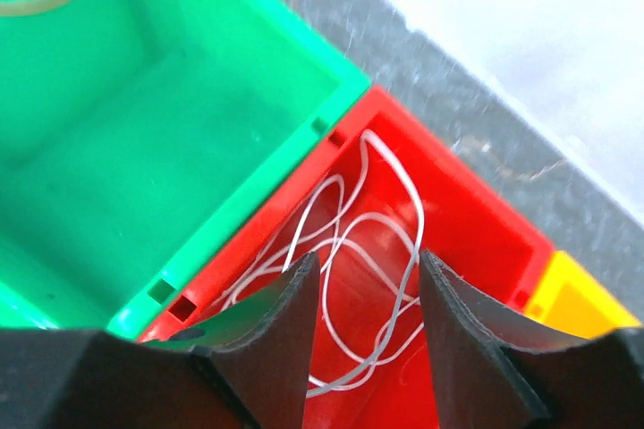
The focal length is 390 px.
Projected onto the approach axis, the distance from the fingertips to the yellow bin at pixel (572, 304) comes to 0.009 meters.
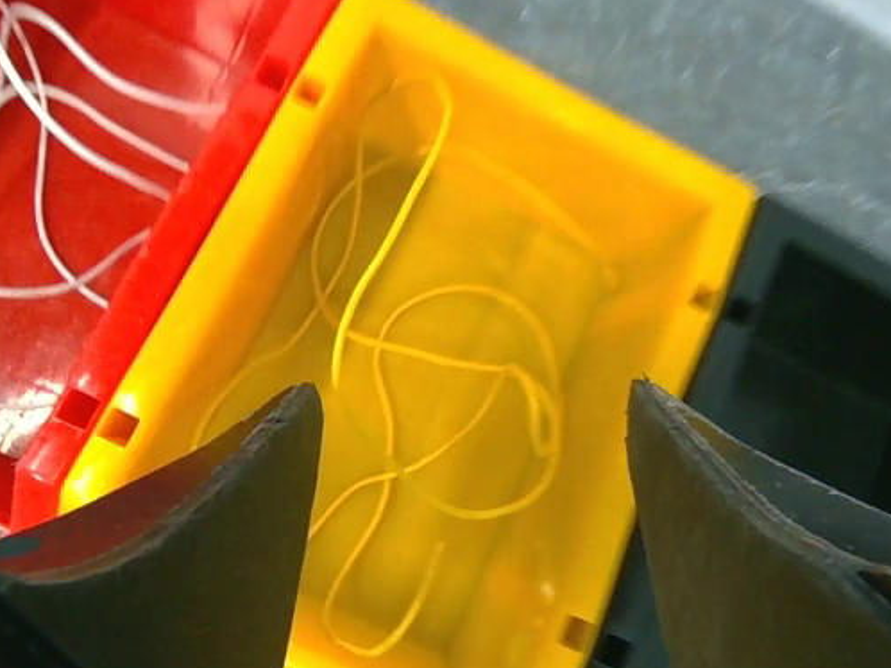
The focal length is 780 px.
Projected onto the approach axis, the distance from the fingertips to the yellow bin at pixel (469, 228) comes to 0.110 meters.
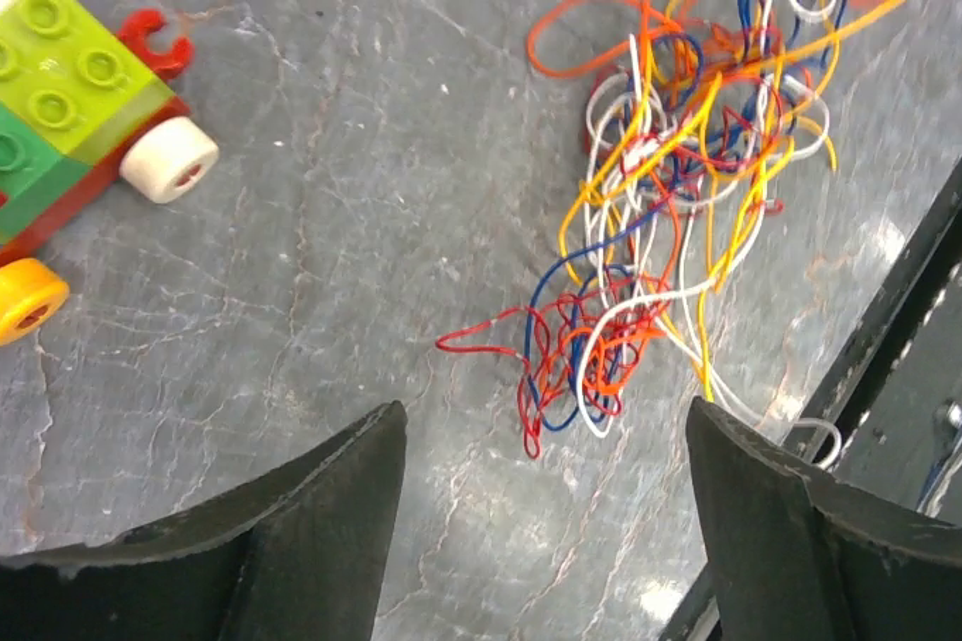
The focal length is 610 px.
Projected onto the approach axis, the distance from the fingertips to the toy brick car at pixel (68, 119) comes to 0.061 meters.
